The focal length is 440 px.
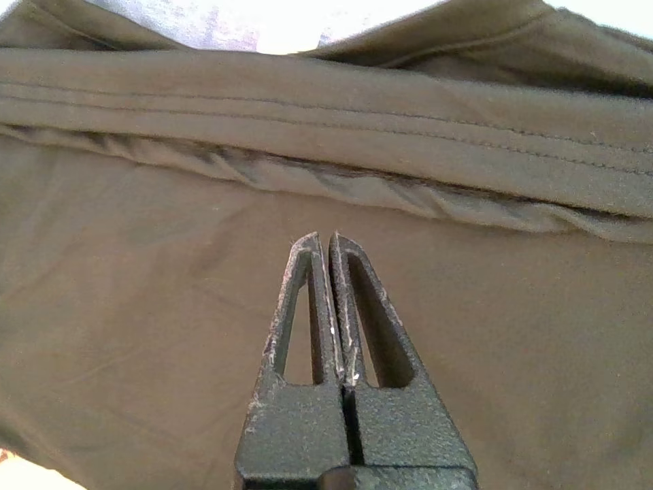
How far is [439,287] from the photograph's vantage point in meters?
0.192

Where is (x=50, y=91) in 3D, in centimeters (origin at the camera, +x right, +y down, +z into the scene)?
(-14.3, -8.0, 21.4)

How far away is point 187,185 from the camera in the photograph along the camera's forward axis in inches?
8.52

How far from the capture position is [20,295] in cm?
23.9

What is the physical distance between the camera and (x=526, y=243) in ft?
0.603

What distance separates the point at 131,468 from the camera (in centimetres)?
23.7

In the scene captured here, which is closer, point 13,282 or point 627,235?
point 627,235

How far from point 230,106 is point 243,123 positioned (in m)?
0.010

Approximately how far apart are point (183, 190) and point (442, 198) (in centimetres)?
12.4

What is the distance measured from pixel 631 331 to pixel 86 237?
0.823ft

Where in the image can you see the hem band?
[275,116]

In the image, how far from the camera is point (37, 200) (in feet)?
0.777

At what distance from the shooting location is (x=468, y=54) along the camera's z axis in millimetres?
183

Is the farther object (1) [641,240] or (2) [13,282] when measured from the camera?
(2) [13,282]

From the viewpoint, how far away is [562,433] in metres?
0.185

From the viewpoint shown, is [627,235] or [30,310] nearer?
[627,235]

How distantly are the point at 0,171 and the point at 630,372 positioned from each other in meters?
0.330

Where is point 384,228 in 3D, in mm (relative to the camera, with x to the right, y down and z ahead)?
(25, -7, 197)
